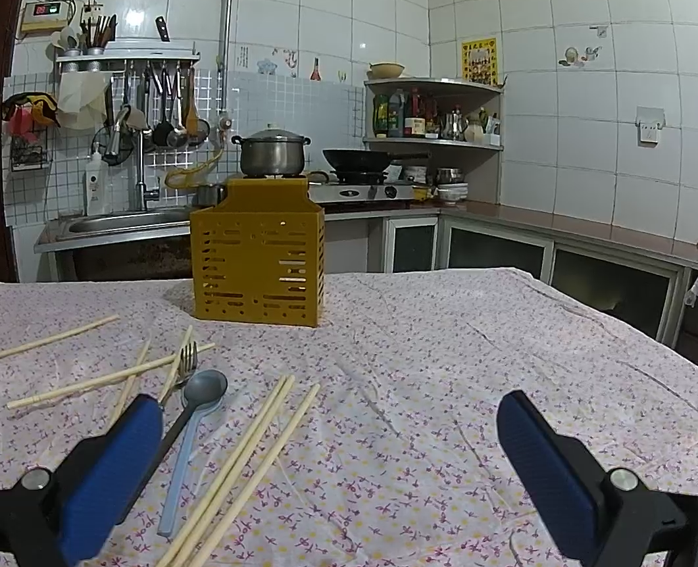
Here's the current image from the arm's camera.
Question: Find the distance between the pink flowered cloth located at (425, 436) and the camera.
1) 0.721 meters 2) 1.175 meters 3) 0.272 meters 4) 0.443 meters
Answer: 3) 0.272 meters

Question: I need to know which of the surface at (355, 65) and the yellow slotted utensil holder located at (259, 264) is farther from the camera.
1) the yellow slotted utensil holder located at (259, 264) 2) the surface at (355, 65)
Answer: 2) the surface at (355, 65)

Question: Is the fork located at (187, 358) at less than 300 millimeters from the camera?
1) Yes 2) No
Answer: 2) No

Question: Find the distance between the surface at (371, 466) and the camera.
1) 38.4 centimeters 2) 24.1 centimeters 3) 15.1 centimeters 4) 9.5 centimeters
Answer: 2) 24.1 centimeters

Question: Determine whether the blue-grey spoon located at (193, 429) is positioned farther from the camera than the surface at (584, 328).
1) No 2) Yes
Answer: 1) No

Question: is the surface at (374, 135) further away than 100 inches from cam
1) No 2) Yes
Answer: 1) No

